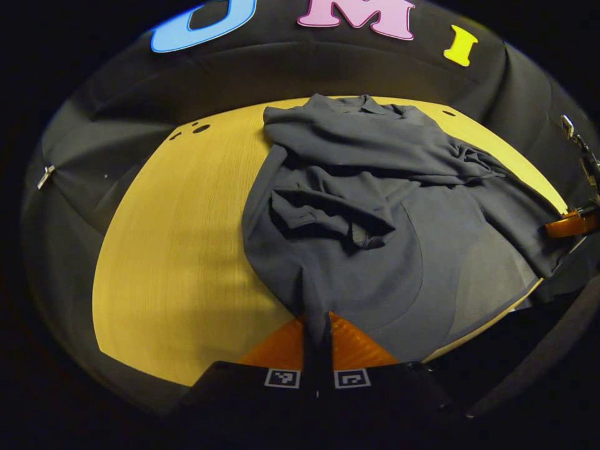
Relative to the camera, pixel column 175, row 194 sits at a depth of 29.1 cm.
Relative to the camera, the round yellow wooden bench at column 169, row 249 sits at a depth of 22.2 cm.
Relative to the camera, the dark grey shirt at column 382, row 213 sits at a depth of 18.0 cm.
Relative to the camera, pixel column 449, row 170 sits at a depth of 21.6 cm.
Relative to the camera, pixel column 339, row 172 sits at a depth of 23.8 cm.
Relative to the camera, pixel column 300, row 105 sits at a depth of 48.2 cm.
